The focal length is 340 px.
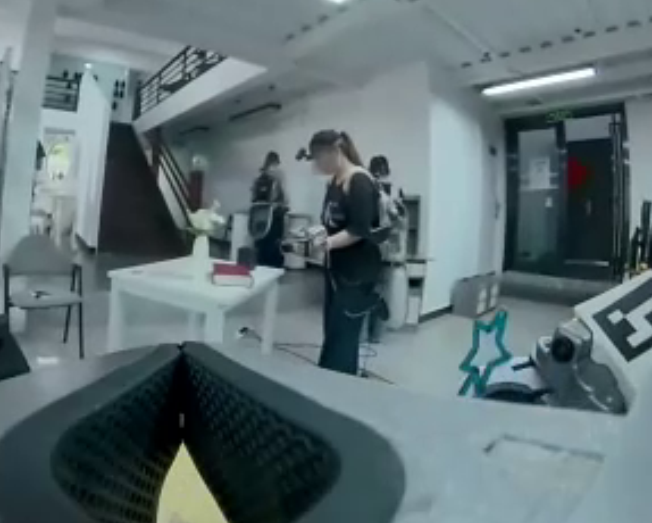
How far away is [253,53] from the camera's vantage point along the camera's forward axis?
9.684 feet

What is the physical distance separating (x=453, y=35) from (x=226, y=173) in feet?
13.446

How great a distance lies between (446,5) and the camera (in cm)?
259.8

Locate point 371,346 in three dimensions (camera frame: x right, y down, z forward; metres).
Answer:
(0.411, 0.747, 3.268)

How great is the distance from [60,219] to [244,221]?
270.9cm

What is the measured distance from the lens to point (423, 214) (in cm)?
379.0

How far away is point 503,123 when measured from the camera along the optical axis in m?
5.470

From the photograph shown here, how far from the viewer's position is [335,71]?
148.71 inches

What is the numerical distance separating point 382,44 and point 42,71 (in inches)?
129.55

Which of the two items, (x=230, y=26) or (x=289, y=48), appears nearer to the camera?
(x=230, y=26)

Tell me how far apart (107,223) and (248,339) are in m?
3.240

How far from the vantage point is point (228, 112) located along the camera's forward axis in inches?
200.07

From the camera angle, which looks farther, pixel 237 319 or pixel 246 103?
pixel 246 103

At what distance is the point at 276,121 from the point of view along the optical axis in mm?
4901

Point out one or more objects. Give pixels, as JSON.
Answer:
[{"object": "star stick", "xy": [489, 346]}]

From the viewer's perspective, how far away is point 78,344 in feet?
6.807

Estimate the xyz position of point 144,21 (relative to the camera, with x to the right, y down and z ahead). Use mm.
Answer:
(-1380, -1979, 2096)

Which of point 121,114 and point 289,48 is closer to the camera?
point 289,48
